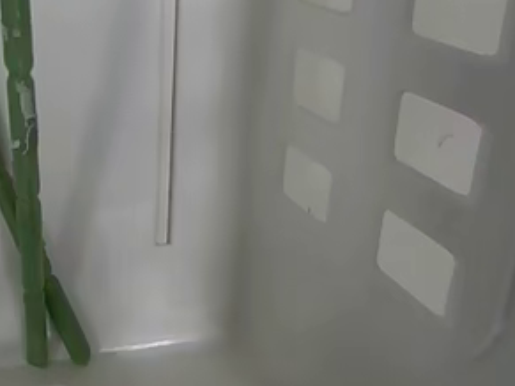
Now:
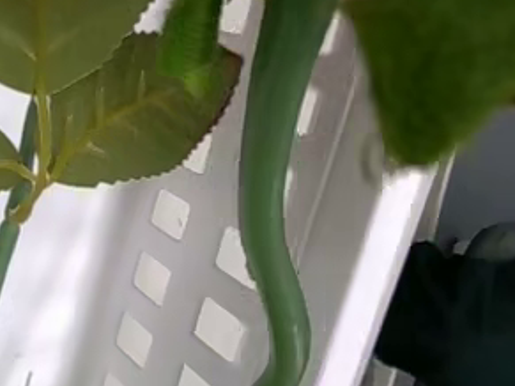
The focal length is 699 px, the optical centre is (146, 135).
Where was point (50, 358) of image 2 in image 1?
out of view
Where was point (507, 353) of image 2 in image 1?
out of view
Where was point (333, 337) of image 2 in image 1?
out of view
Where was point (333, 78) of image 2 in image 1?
out of view
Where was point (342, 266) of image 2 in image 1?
out of view
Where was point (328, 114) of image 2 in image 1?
out of view
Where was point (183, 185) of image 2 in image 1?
out of view
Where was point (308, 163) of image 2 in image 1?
out of view
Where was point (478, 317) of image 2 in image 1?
out of view
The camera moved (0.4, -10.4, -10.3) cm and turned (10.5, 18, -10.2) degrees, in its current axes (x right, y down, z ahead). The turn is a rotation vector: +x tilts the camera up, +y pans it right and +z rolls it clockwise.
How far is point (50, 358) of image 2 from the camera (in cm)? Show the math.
Match in image 1: out of view, so can't triangulate
Estimated depth ≈ 27.1 cm
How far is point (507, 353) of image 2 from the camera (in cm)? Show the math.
Match in image 1: out of view, so can't triangulate
Estimated depth ≈ 81.2 cm
